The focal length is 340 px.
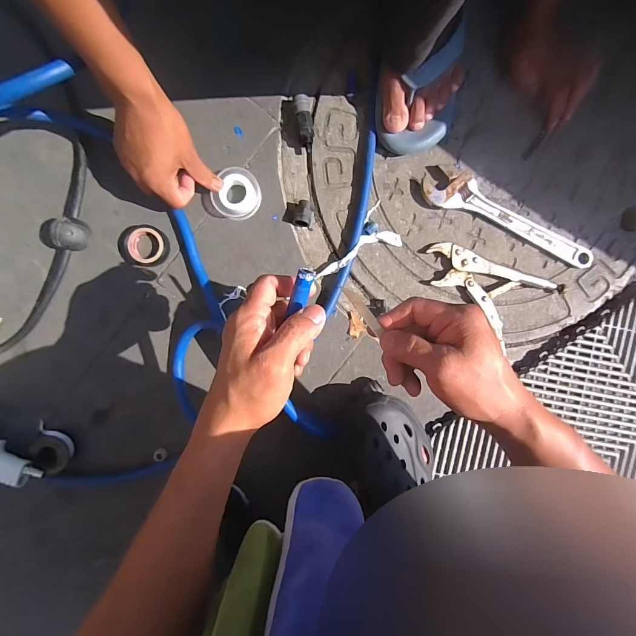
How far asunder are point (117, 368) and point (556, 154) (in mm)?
774

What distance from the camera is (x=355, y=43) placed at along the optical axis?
0.503 meters

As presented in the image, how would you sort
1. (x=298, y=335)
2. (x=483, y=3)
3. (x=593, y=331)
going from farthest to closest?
1. (x=593, y=331)
2. (x=483, y=3)
3. (x=298, y=335)

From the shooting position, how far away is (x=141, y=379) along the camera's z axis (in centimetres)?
51.7

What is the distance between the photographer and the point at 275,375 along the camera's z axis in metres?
0.243

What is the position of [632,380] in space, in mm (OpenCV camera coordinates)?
(516, 102, 559)

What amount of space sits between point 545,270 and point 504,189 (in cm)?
15.0

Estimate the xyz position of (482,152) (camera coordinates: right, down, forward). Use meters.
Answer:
(0.264, -0.265, 0.545)

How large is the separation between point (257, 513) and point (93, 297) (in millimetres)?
414

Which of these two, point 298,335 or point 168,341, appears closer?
point 298,335

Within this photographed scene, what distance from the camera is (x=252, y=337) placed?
258 mm

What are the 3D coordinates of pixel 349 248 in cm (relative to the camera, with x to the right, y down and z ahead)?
(4.9, -10.6, 51.9)

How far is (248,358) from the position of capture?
9.81 inches

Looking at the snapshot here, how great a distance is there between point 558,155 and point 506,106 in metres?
0.118

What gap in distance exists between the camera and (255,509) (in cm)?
53.5

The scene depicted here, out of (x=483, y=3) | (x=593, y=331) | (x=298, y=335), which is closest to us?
(x=298, y=335)

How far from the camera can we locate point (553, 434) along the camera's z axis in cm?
26.5

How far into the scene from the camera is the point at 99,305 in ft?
1.672

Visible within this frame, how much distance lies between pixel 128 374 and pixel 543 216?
70.4cm

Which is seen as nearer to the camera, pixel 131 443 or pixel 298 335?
pixel 298 335

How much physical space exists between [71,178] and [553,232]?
74.7 cm

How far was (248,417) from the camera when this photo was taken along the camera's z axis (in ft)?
0.832

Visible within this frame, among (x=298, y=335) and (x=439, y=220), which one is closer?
(x=298, y=335)
